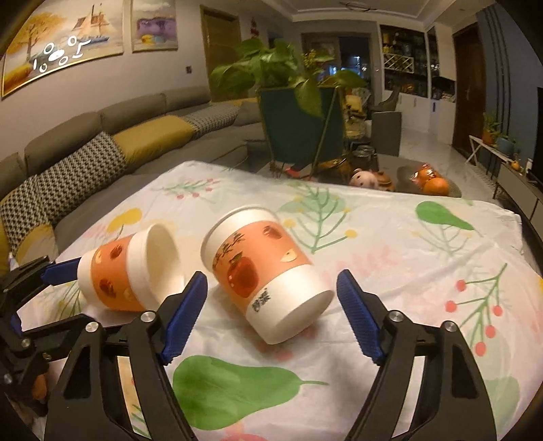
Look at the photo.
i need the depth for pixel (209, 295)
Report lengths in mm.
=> 165 mm
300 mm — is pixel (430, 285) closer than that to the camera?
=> yes
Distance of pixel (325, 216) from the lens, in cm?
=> 24.1 cm
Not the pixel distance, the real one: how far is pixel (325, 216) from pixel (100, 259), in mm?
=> 229 mm
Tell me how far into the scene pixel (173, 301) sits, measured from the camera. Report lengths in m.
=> 0.082 m
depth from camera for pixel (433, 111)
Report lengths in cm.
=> 274.9 cm
